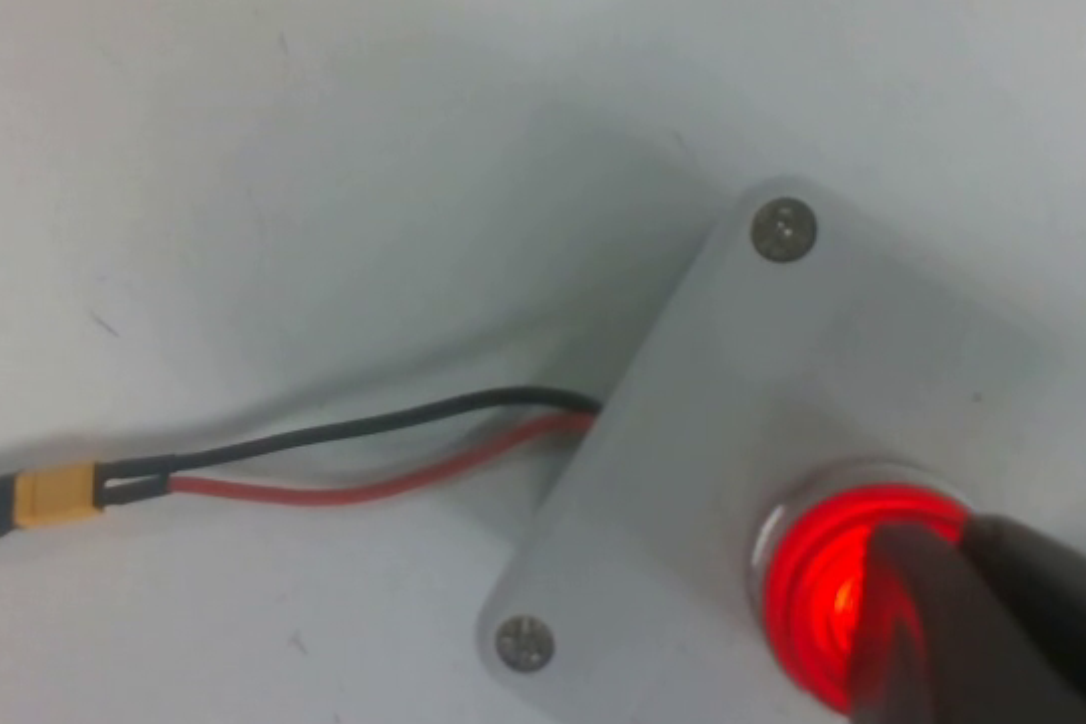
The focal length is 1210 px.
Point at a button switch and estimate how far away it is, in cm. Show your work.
Location: (815, 580)
Edges: (785, 671), (904, 485)
Size in the image = √((904 - 785)² + (671 - 485)²) = 221 px
True size ≈ 2.4 cm
Distance from the camera = focal length × true size / size in the image = 1210 × 2.4 / 221 = 13.1 cm
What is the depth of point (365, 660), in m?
0.23
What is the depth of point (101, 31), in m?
0.23
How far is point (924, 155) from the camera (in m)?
0.20
